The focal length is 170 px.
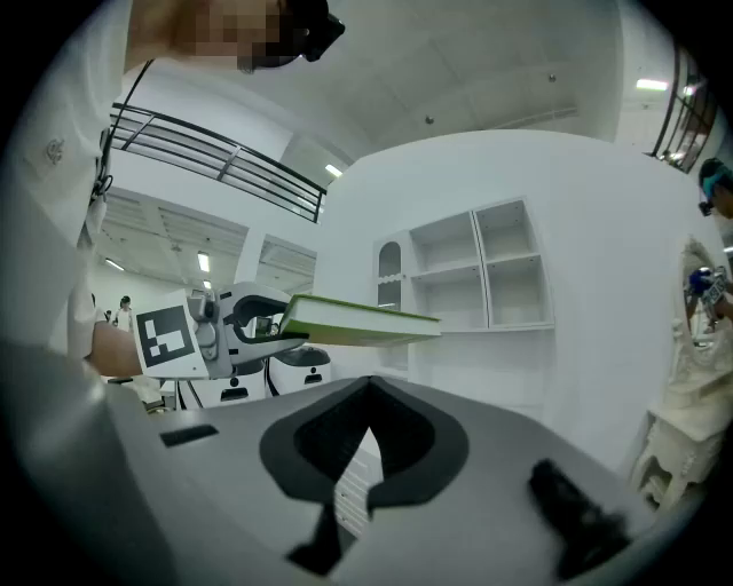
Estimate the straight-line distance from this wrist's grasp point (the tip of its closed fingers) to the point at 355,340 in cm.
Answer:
15.0

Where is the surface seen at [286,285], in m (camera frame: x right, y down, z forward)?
(-2.128, -0.165, 4.272)

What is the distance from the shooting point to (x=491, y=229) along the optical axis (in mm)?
929

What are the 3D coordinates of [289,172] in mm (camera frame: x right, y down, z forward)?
(-1357, -2054, 2468)

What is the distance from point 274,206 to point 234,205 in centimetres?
53.9

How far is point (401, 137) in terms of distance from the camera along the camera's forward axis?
3230mm

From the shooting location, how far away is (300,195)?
8.404 ft

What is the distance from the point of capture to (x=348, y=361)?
1.57 m

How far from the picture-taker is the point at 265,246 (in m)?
2.36

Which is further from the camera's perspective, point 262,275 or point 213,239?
point 262,275

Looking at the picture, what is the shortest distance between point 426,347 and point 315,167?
441.0 cm

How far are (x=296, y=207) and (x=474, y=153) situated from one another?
2558 millimetres

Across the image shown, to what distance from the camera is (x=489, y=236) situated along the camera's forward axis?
95.0 cm

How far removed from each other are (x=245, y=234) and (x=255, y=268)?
535 millimetres

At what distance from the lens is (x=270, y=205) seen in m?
2.03

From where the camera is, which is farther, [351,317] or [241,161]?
[241,161]

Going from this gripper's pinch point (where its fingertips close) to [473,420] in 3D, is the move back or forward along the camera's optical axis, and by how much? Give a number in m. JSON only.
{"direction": "back", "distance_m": 0.053}

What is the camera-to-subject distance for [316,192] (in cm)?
280.6

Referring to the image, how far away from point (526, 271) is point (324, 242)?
2279 millimetres

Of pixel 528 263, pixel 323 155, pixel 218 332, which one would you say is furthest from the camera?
pixel 323 155

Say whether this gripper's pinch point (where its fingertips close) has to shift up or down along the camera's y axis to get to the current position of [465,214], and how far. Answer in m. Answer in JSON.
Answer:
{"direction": "up", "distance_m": 0.494}

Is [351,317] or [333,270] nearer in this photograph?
[351,317]

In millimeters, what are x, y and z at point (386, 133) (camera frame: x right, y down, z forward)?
(451, -3939, 3390)

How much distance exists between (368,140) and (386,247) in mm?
4563

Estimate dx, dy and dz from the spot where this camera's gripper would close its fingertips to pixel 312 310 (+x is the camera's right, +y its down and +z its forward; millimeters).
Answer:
(-51, -34, 66)

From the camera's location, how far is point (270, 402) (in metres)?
0.07

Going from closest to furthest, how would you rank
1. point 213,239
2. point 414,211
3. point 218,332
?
1. point 218,332
2. point 414,211
3. point 213,239
